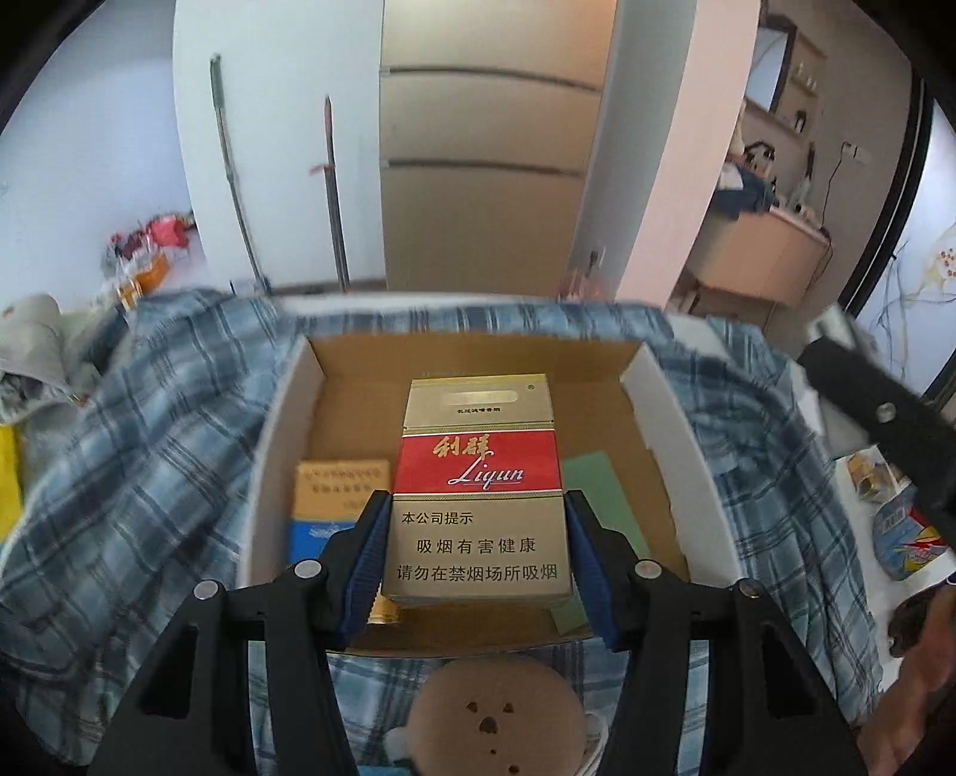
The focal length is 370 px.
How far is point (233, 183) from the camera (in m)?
1.03
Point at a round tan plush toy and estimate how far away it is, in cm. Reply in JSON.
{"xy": [506, 715], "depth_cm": 11.3}
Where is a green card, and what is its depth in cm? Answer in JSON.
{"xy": [589, 473], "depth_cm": 21.2}
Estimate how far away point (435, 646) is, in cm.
14.9
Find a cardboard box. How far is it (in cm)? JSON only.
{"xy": [476, 529], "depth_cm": 10.7}
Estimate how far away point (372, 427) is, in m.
0.23
